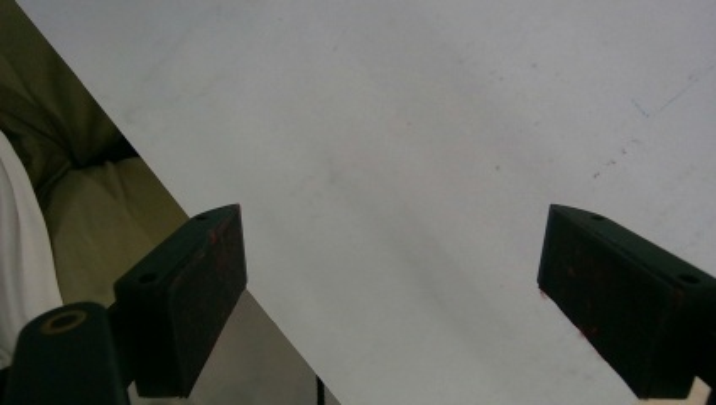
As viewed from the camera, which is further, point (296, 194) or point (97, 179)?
point (97, 179)

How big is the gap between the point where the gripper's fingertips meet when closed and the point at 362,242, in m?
0.147

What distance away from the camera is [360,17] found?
0.258 m

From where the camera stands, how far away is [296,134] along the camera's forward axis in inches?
10.30

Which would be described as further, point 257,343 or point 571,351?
point 257,343

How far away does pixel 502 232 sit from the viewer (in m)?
0.252

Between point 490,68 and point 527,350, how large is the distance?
0.196 meters

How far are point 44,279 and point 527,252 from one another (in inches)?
16.60

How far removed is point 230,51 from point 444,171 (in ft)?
0.575

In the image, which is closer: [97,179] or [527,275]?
[527,275]

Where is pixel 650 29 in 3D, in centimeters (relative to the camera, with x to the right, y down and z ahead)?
(19.7, -11.6, 24.5)

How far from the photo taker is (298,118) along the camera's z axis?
0.261m

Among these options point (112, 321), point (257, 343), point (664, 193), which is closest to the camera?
point (112, 321)

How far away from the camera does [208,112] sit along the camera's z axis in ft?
0.865

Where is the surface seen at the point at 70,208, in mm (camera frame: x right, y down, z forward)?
(-297, 7, 376)

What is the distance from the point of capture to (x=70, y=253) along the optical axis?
0.361 metres

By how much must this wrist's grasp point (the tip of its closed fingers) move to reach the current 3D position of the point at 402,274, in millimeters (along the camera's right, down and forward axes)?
(23, 44, 144)

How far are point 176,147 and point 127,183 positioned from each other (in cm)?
17.4

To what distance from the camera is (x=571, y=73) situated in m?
0.249

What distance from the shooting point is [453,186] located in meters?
0.254

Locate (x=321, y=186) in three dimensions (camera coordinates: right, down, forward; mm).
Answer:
(-25, -11, 260)

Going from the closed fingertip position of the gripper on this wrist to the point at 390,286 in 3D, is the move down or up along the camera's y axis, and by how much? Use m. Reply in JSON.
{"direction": "down", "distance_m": 0.052}

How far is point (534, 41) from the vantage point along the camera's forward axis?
251mm

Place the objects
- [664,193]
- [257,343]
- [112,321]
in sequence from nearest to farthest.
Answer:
1. [112,321]
2. [664,193]
3. [257,343]

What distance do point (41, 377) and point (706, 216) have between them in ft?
1.112

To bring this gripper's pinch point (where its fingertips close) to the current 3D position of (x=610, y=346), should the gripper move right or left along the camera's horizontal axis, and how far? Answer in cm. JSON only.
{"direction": "right", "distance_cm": 4.5}

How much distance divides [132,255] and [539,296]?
0.370 m
